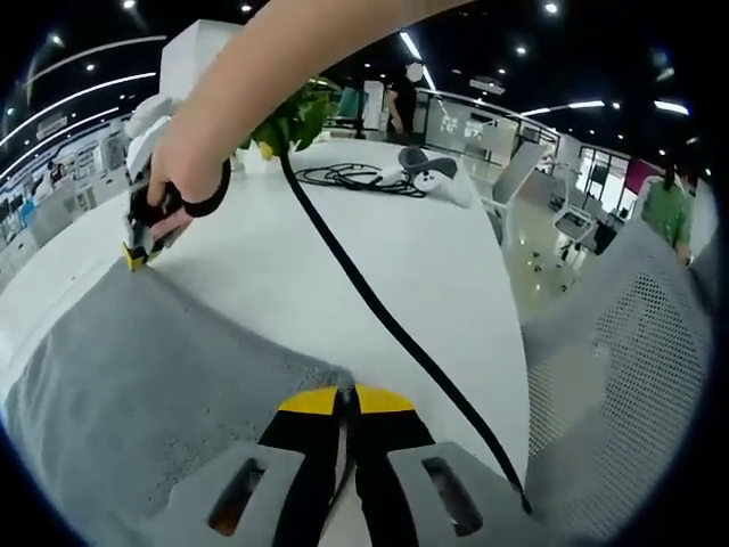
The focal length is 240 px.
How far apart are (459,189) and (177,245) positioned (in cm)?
54.4

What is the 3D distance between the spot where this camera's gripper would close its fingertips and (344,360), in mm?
42

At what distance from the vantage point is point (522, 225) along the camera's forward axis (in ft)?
9.36

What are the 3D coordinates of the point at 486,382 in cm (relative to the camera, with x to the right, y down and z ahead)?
(10.0, 8.0, 15.4)

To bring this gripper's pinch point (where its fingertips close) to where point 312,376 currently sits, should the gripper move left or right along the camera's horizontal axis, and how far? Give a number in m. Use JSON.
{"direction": "left", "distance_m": 0.025}

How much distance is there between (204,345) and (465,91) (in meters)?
6.49

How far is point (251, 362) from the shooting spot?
0.470 feet

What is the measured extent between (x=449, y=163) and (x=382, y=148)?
0.76m

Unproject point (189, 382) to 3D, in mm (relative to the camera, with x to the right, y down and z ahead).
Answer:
(-113, 70, 123)

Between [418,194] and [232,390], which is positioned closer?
[232,390]

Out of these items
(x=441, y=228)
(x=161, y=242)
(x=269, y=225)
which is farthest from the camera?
(x=441, y=228)

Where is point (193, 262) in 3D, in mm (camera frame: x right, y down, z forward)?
(-193, -18, 238)

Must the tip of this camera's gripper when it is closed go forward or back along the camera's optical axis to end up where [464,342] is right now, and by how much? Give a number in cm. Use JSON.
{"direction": "forward", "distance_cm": 6.1}

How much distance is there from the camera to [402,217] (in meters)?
0.38

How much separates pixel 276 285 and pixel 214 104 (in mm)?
170

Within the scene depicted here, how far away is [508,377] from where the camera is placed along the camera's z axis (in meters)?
0.16

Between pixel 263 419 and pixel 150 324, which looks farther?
pixel 150 324

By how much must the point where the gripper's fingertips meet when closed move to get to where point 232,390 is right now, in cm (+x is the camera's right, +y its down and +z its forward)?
(-7.5, 2.0, 0.1)

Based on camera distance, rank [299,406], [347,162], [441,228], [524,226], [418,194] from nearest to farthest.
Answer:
[299,406] → [441,228] → [418,194] → [347,162] → [524,226]

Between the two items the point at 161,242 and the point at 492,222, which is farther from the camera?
the point at 492,222

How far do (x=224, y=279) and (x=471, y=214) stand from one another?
45.0 cm

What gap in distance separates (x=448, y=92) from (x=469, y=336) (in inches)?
249.30

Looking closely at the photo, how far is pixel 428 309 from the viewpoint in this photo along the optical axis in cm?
21.5

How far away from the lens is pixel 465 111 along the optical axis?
4259 mm

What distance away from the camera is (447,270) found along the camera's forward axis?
27.0cm

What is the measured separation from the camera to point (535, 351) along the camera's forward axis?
0.18 meters

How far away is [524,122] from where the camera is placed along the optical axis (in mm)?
3881
